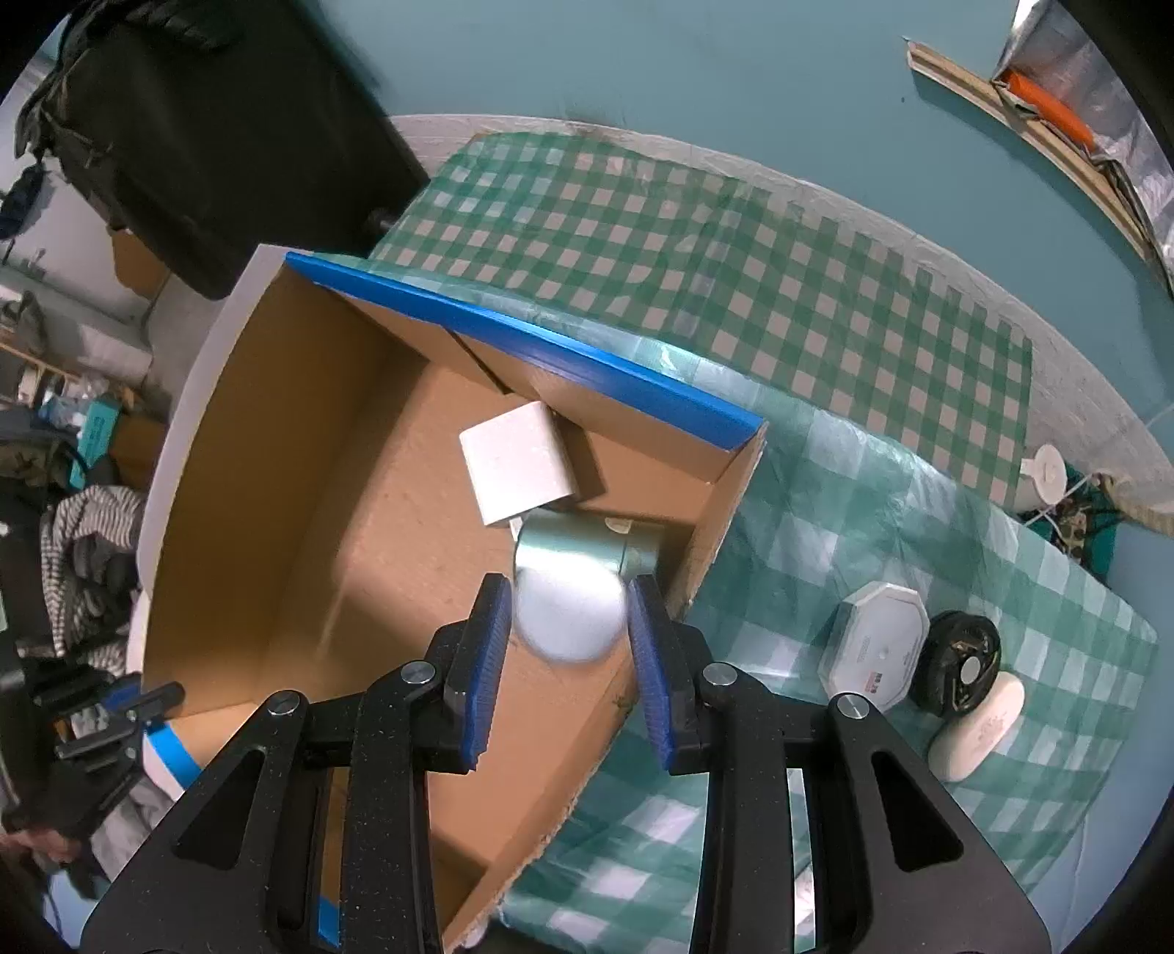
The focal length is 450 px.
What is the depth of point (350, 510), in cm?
26.1
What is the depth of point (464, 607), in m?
0.236
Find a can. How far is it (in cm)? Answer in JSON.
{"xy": [579, 547], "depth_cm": 18.4}
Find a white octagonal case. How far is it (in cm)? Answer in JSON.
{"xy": [872, 643], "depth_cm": 17.0}
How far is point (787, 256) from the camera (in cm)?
55.6
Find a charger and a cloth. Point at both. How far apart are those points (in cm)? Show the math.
Charger: at (513, 470), depth: about 21.4 cm
Cloth: at (734, 293), depth: about 56.1 cm
Gap across the image: about 35.7 cm
Depth gap = 56.1 - 21.4 = 34.7 cm
Straight-line distance = sqrt(gap across the image^2 + depth gap^2) = sqrt(35.7^2 + 34.7^2) = 49.8 cm
